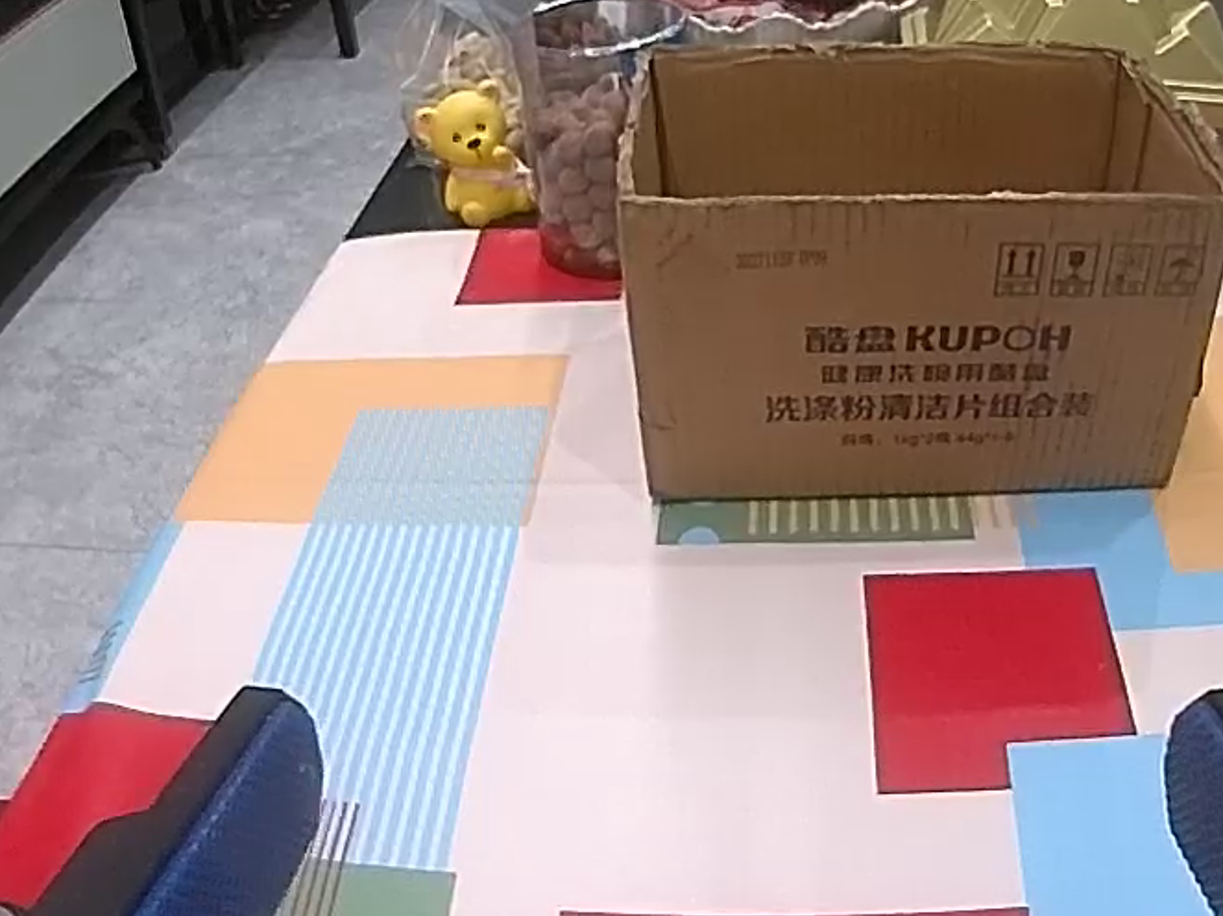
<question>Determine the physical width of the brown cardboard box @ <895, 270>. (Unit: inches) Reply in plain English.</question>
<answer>Measured across, the brown cardboard box @ <895, 270> comes to 9.0 inches.</answer>
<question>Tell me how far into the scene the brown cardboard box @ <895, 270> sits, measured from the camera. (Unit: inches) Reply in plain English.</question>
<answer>The camera depth at the brown cardboard box @ <895, 270> is 16.3 inches.</answer>
